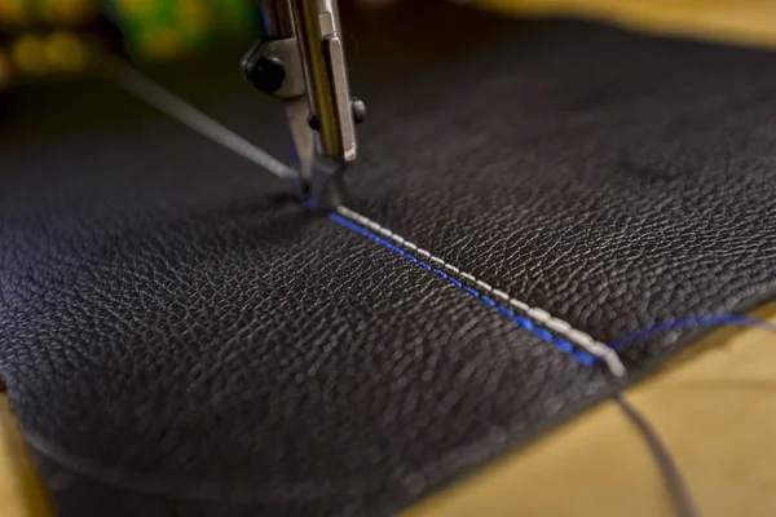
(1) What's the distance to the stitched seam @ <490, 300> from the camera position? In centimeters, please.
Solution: 20.2
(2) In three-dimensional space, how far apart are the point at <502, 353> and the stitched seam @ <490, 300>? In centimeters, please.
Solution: 1.8
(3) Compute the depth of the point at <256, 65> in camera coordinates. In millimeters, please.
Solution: 226
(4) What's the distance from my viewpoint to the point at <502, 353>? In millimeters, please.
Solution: 186
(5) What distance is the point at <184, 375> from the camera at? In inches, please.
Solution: 7.5
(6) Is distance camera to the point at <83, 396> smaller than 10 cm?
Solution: No.
